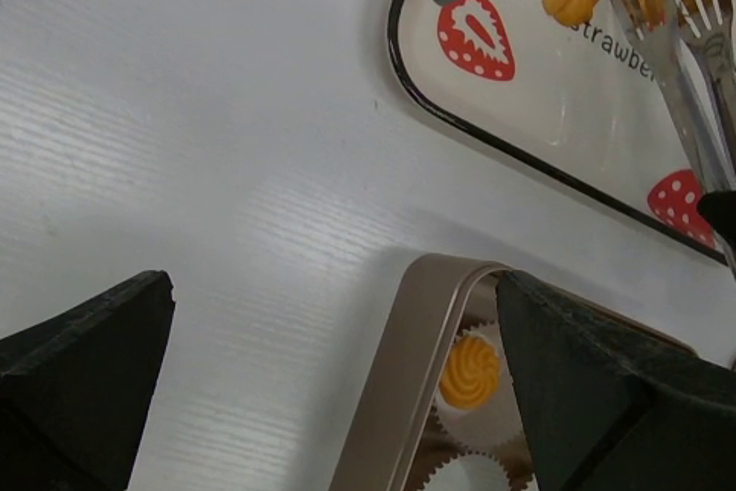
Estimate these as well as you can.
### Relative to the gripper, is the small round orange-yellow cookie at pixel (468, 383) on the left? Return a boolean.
false

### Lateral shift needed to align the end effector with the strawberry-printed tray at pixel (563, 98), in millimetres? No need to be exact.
136 millimeters right to line up with the strawberry-printed tray at pixel (563, 98).

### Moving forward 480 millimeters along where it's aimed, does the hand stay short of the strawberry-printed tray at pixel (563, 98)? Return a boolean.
false

